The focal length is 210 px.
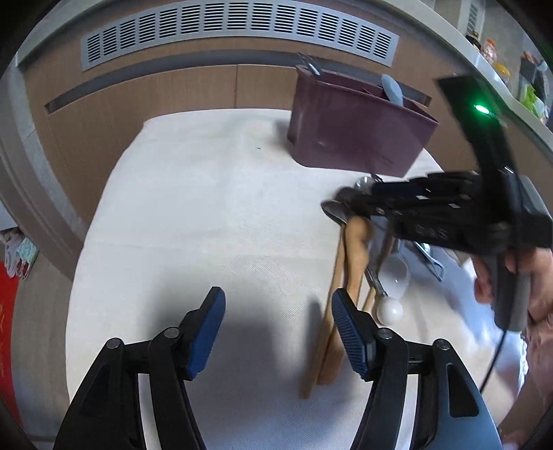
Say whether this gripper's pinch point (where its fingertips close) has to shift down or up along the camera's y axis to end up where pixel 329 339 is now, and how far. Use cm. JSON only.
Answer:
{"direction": "down", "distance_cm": 3.6}

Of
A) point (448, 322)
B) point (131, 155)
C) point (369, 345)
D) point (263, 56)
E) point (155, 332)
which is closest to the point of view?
point (369, 345)

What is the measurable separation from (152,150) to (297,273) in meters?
0.24

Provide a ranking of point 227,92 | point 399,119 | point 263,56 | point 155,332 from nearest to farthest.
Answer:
1. point 155,332
2. point 399,119
3. point 263,56
4. point 227,92

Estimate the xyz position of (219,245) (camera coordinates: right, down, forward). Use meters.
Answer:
(-0.045, 0.009, 0.164)

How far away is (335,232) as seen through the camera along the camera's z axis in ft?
0.61

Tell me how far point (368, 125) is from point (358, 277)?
161 mm

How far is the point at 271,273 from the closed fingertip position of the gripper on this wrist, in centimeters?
2.6

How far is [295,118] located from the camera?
0.22 m

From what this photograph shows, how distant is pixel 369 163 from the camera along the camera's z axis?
0.24 metres

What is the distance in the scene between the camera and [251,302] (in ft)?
0.46

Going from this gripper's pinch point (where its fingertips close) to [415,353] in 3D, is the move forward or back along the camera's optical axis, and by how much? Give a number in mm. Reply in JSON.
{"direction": "back", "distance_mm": 71}

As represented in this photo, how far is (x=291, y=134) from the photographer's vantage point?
0.811 ft

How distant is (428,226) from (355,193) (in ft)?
0.36

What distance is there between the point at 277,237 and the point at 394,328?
4.78 inches

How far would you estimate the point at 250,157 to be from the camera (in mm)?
237

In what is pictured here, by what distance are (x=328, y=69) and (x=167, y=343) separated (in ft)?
1.42

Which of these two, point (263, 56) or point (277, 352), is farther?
point (263, 56)

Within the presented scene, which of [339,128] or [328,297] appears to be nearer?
[328,297]

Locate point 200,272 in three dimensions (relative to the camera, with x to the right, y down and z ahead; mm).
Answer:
(-57, 28, 147)

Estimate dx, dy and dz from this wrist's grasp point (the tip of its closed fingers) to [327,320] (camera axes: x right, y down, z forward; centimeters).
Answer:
(3.5, 2.4, 0.4)

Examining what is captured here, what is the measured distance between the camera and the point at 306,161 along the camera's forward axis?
0.23m

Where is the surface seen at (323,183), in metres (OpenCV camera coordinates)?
(0.051, -0.055, 0.225)

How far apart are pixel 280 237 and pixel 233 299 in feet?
0.21

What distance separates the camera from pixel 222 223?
0.577ft

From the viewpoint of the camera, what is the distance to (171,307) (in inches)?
5.05
